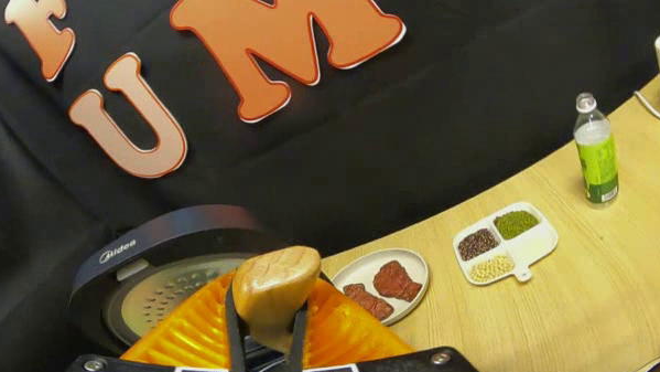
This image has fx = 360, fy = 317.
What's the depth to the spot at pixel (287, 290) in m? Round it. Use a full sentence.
In this image, the depth of the spot at pixel (287, 290) is roughly 0.12 m.
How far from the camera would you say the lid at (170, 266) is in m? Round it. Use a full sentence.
In camera coordinates, the lid at (170, 266) has a depth of 0.23 m.
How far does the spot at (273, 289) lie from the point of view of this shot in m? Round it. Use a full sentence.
The distance between the lens and the spot at (273, 289) is 0.11 m.
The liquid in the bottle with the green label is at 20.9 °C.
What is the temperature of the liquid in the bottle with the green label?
The liquid in the bottle is at 20.9 °C.
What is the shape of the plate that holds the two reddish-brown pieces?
Oval
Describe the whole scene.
A gripper with orange fingers holds a light brown, rounded object above a wooden table. On the table are a plate with two reddish-brown, meat-like pieces, a white divided dish with small grains or beans, and a bottle with a green label, while an open Midea appliance sits to the left. Behind them hangs a black cloth with large orange letters.
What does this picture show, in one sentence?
An orange-fingered gripper holds a light brown object over a wooden table set with food-like items, a bottle and an open appliance, in front of a black backdrop.
